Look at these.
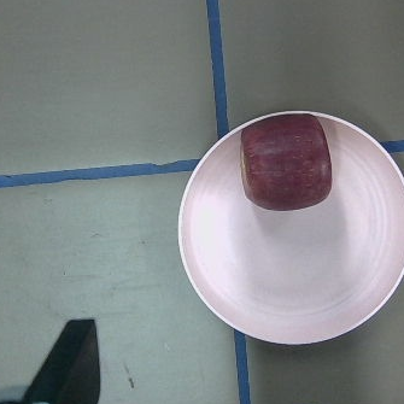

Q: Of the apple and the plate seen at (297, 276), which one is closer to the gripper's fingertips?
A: apple
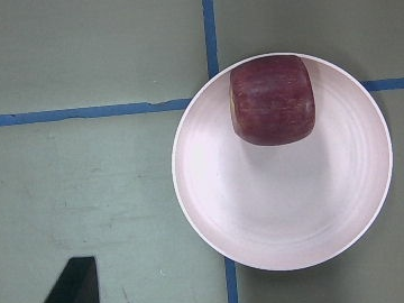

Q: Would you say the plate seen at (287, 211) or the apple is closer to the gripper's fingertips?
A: apple
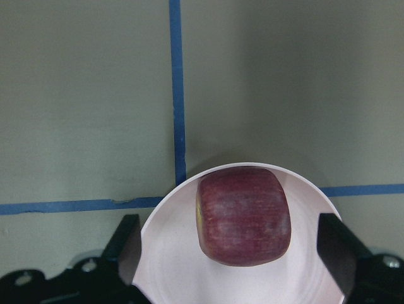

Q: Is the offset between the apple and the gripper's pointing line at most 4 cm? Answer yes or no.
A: Yes
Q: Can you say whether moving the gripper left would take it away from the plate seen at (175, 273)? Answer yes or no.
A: No
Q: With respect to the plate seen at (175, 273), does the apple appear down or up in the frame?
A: up
